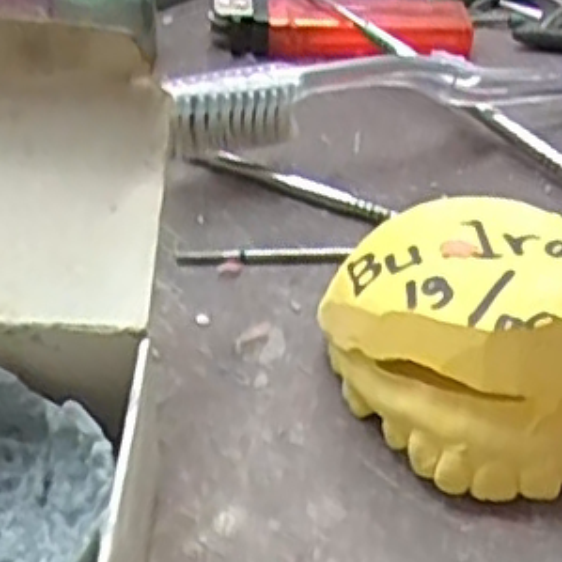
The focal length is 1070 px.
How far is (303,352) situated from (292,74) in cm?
7.5

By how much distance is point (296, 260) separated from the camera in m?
0.243

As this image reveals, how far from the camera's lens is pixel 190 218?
0.842 feet

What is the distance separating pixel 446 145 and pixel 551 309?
0.109m

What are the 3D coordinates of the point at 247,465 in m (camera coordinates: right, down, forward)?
(-0.006, 0.034, 0.200)

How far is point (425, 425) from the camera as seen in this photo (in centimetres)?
19.1

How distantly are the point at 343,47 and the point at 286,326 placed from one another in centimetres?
12.4

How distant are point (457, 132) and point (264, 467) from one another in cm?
12.6

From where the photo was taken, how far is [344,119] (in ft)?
0.963

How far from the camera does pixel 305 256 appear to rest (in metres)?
0.243

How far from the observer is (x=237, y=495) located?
19.5cm

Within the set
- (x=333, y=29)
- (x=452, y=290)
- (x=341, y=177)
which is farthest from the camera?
(x=333, y=29)

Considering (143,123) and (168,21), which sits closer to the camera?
(143,123)

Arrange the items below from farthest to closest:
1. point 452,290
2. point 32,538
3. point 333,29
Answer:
1. point 333,29
2. point 452,290
3. point 32,538

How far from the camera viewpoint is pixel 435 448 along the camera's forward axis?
191mm

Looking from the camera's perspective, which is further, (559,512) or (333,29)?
(333,29)

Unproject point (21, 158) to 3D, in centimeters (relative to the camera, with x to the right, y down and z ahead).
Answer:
(-4.6, -2.2, 19.4)

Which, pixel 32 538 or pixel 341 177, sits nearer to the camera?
pixel 32 538

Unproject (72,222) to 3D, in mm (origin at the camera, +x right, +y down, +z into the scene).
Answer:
(-36, -10, 188)

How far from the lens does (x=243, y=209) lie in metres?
0.260

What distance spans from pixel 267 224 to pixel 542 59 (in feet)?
0.414

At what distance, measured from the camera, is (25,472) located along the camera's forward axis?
18.0cm
